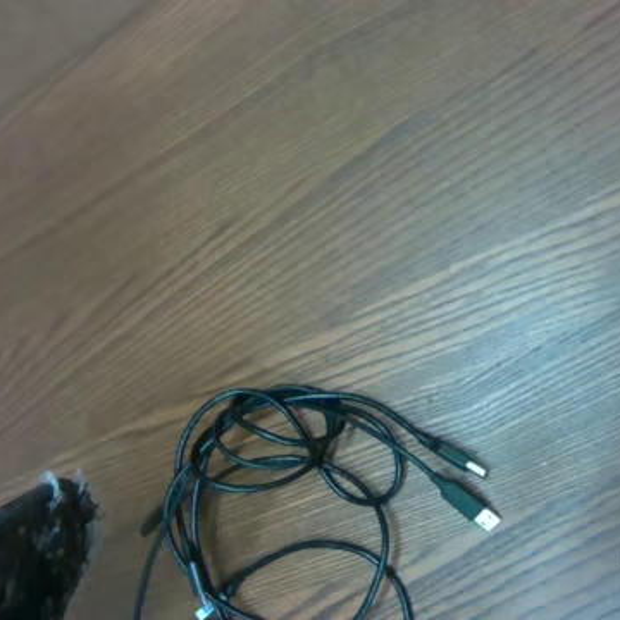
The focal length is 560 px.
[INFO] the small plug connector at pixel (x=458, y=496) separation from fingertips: 0.276 m.
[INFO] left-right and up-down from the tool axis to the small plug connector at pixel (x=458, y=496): Right 0.051 m; down 0.183 m.
